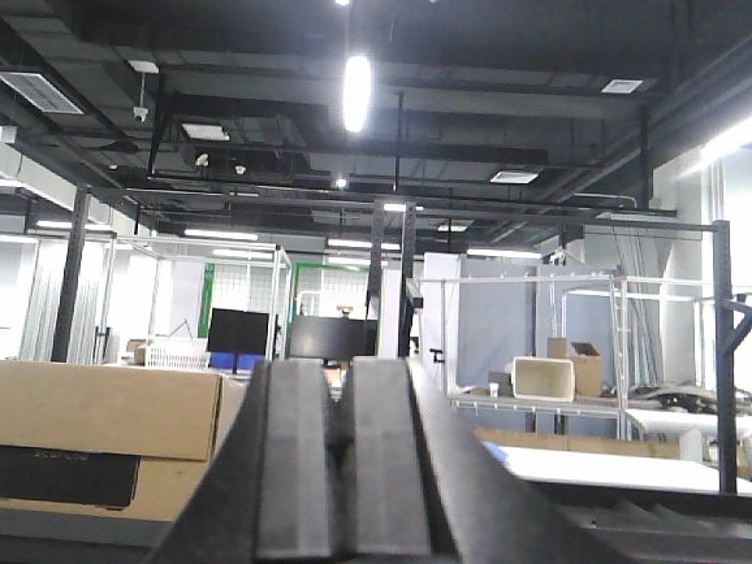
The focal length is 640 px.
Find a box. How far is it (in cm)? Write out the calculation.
Pixel: (53, 437)
Edge pixels: (73, 513), (83, 365)
Size in pixels = √((83 − 73)² + (513 − 365)²) = 148 px
Physical size ≈ 21.5 cm
Distance from the camera = focal length × physical size ÷ size in pixels = 640 × 21.5 ÷ 148 = 93.0 cm
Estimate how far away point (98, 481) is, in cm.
97.3
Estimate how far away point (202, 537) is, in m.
0.071
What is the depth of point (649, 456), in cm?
326.9
